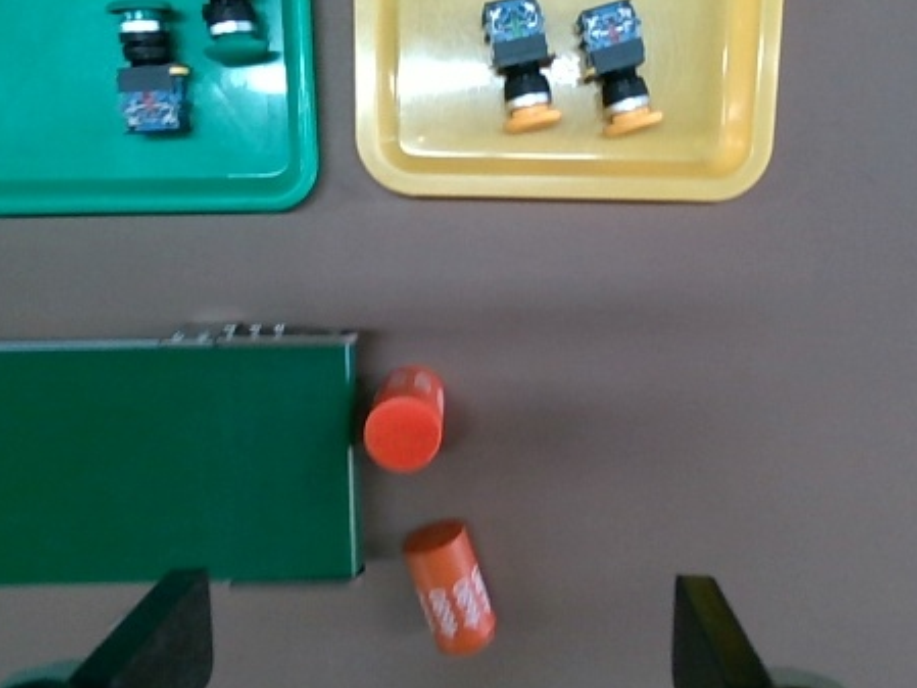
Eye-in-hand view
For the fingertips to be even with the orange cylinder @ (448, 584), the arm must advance 13.8 inches.
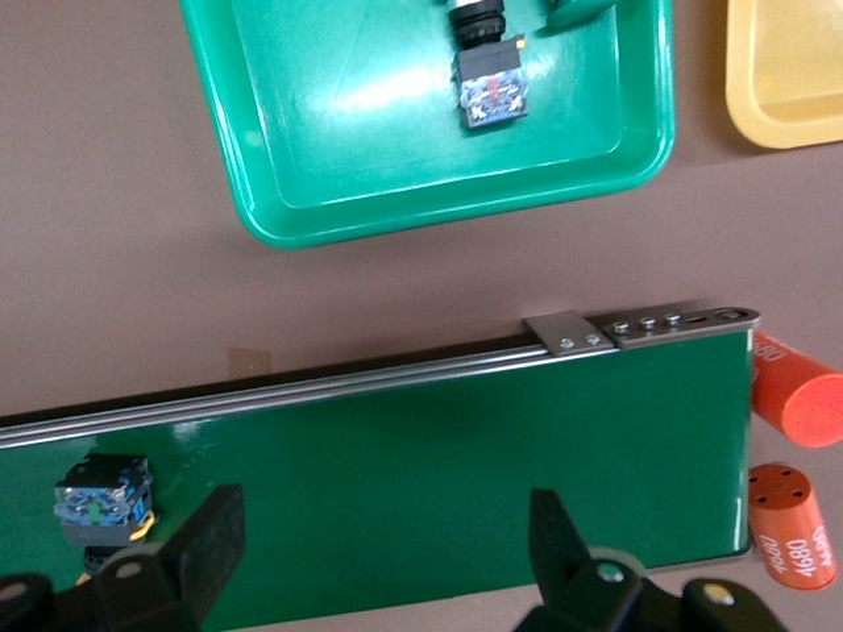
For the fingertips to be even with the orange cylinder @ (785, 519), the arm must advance 6.9 inches.
